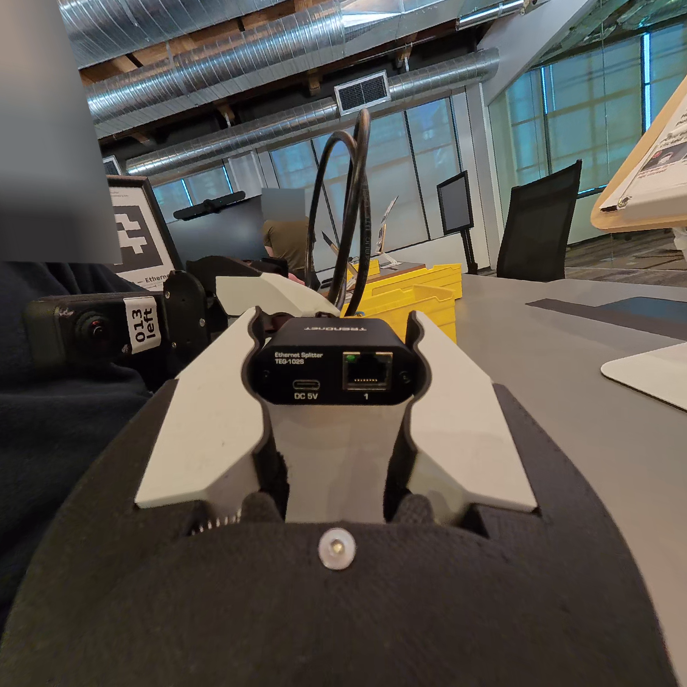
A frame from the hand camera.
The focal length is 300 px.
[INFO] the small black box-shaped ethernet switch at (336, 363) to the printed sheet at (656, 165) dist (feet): 1.4
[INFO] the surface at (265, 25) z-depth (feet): 8.6
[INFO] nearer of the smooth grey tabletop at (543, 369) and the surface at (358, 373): surface at (358, 373)
